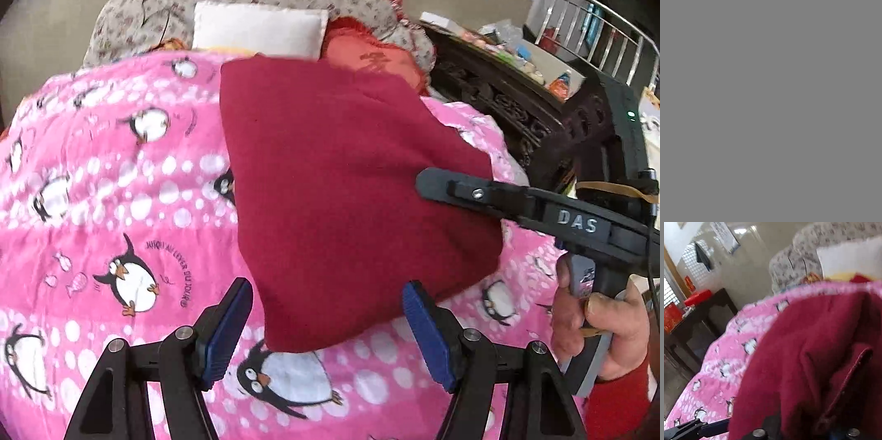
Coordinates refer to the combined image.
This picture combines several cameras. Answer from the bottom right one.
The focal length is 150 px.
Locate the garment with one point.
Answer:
[826, 362]

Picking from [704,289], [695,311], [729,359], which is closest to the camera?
[729,359]

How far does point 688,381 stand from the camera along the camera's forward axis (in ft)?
6.872

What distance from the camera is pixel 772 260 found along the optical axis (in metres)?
0.982

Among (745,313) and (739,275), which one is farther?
(739,275)

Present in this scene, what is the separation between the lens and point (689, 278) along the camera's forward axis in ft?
6.791

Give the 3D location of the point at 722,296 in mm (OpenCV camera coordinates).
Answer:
(-634, -444, 1805)

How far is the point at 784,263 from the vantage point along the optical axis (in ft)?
2.969

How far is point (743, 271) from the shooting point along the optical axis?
152.2 cm

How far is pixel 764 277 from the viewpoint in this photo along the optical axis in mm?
1438

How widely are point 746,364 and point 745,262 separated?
1.385 meters

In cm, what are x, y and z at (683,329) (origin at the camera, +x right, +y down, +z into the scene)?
(-93.3, -6.8, 141.4)

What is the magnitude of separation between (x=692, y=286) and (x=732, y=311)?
0.908 metres

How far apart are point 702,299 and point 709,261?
1.649ft

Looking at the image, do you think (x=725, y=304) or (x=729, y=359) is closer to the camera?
(x=729, y=359)

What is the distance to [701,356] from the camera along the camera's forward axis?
2.326 m

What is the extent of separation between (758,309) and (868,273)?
0.452 meters

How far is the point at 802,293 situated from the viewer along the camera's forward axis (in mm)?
421
